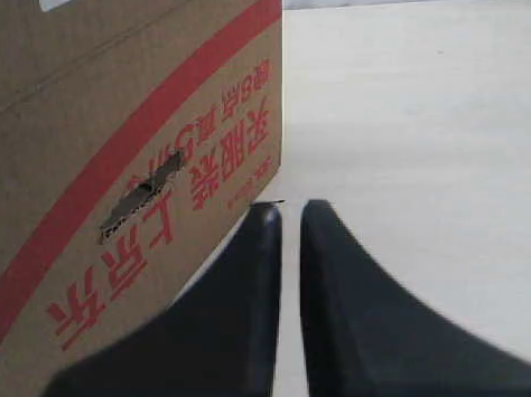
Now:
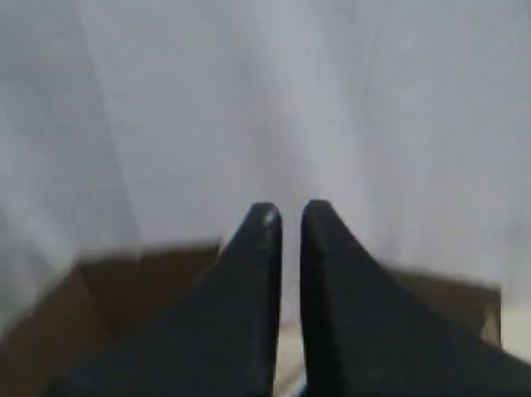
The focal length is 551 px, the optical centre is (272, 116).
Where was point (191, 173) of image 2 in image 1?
out of view
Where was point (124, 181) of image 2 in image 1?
out of view
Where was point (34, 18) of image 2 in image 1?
out of view
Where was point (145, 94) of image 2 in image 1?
out of view
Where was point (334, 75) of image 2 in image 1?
out of view
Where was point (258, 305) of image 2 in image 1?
on the gripper
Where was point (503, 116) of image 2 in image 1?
out of view
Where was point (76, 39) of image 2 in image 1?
out of view
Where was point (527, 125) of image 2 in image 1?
out of view
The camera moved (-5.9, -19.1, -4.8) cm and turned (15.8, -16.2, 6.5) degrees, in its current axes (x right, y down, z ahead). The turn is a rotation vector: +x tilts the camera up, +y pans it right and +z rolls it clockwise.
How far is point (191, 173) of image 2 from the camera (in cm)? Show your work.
In image 1: out of view, so can't triangulate
Depth by eye: about 59.4 cm
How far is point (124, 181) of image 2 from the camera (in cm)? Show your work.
In image 1: out of view, so can't triangulate
Depth by eye: about 60.9 cm
